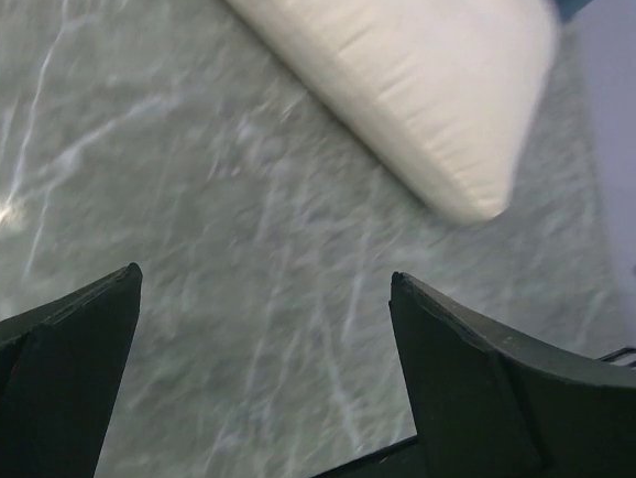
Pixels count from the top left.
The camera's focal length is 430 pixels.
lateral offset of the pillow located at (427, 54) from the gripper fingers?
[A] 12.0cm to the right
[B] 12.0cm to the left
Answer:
A
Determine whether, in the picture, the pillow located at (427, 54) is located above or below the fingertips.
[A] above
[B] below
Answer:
A
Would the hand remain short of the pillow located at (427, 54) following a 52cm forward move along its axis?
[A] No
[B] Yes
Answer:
A
